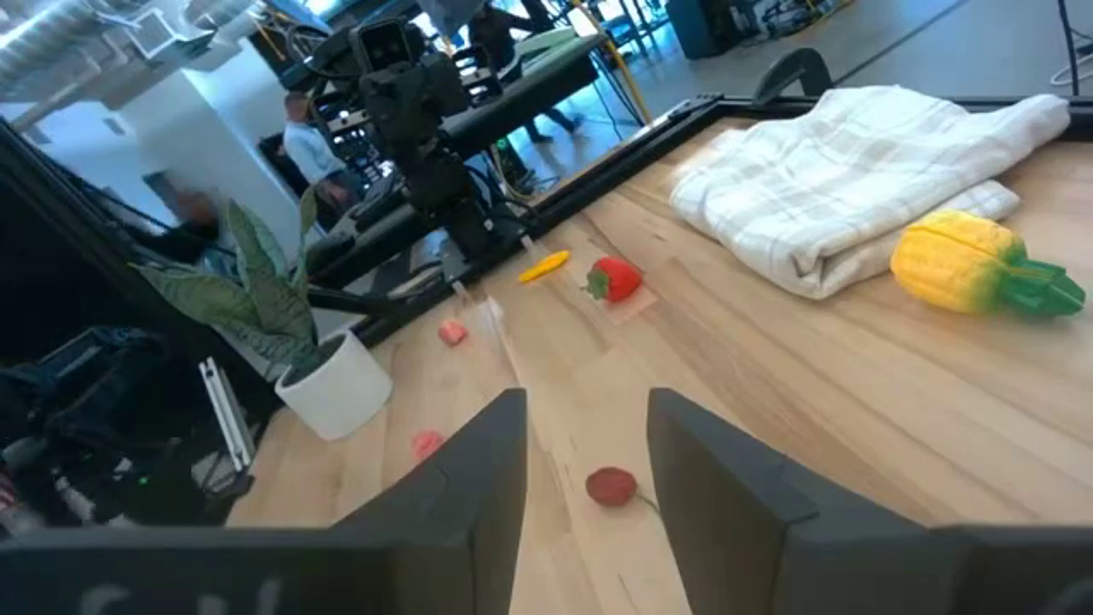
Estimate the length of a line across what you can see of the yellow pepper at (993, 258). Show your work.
Real size ≈ 4.1 cm
Edges: (978, 311), (1003, 227)
Size in the image = √((1003 − 978)² + (311 − 227)²) = 88 px
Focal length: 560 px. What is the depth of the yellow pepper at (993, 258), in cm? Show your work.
Depth = focal length × real size ÷ size in the image = 560 × 4.1 ÷ 88 = 26.1 cm
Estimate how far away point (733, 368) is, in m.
0.343
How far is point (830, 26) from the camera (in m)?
3.709
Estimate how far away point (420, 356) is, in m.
0.627
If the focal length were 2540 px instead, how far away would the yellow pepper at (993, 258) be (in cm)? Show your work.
Depth = focal length × real size ÷ size in the image = 2540 × 4.1 ÷ 88 = 118.3 cm
